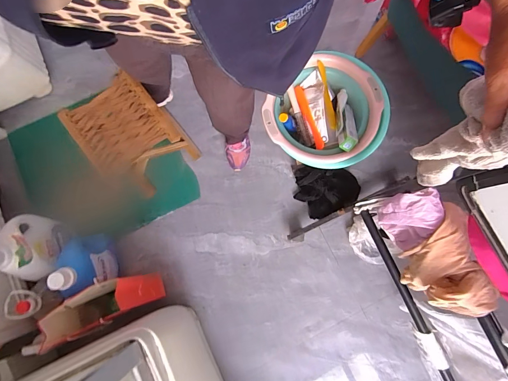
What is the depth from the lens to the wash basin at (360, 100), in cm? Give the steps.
Edges: (261, 110), (390, 110)
True size parallel to the image plane ≈ 39.4 cm
Size in pixels = 390 - 261 = 129 px
Focal length ≈ 320 px
Distance from the camera = focal length * true size / size in pixels = 320 * 39.4 / 129 = 97.7 cm
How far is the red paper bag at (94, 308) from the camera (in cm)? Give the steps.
Edges: (41, 333), (161, 276)
True size parallel to the image plane ≈ 41.4 cm
Size in pixels = sqrt((161 - 41)^2 + (333 - 276)^2) = 133 px
Distance from the camera = focal length * true size / size in pixels = 320 * 41.4 / 133 = 99.6 cm
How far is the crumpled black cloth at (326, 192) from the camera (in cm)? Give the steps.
Edges: (293, 193), (359, 193)
True size parallel to the image plane ≈ 24.7 cm
Size in pixels = 359 - 293 = 66 px
Distance from the camera = focal length * true size / size in pixels = 320 * 24.7 / 66 = 119.8 cm
